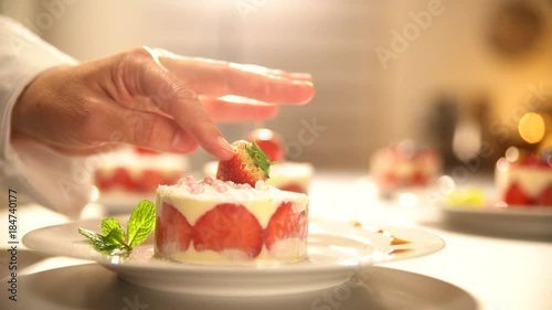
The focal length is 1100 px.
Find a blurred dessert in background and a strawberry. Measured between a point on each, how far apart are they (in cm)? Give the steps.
Blurred dessert in background: pixel (280, 166), depth ≈ 97.7 cm
Strawberry: pixel (229, 231), depth ≈ 56.0 cm
Gap across the image ≈ 4.1 cm
Depth gap = 97.7 - 56.0 = 41.7 cm
Straight-line distance = sqrt(gap across the image^2 + depth gap^2) = sqrt(4.1^2 + 41.7^2) = 41.9 cm
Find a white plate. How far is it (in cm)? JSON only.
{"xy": [248, 279], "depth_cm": 50.2}
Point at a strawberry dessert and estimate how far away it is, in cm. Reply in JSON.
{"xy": [232, 216], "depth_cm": 56.1}
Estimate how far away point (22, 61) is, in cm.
68.1
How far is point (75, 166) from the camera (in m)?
0.74
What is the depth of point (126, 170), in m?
1.11
